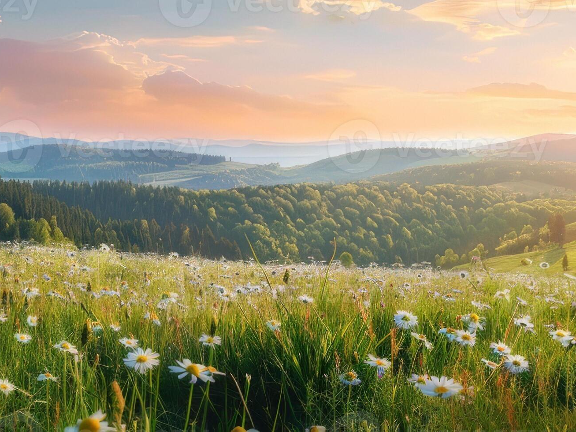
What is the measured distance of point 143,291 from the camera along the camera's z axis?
672 centimetres

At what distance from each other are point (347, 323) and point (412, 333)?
452 mm

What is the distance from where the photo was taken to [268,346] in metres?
3.52

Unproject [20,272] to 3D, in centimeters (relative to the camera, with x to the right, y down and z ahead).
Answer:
(-364, 77, 804)

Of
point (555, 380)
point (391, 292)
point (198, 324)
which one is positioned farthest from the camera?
point (391, 292)

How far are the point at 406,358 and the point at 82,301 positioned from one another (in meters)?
2.89

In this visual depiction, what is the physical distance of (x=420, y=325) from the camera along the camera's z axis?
449 cm

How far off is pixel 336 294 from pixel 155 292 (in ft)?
7.01

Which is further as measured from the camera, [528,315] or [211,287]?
[211,287]

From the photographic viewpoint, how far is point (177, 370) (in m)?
2.72

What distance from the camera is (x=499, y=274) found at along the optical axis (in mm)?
14118

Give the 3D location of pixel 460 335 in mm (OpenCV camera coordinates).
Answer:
(1082, 747, 3752)

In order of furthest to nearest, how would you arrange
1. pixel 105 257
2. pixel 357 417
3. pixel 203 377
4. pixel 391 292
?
pixel 105 257
pixel 391 292
pixel 357 417
pixel 203 377

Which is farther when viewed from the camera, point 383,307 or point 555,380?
point 383,307

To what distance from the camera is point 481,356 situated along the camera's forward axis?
12.2 ft

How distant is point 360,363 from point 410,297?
3.90m

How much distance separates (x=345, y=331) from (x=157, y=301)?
8.95 feet

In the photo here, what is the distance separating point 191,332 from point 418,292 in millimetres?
4459

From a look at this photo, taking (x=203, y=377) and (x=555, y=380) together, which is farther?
(x=555, y=380)

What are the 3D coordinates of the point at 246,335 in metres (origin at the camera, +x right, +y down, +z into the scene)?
(-0.26, 0.75, 3.71)

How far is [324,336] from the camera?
10.7 ft

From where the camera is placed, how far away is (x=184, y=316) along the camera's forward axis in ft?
15.0

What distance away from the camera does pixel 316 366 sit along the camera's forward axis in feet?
10.5
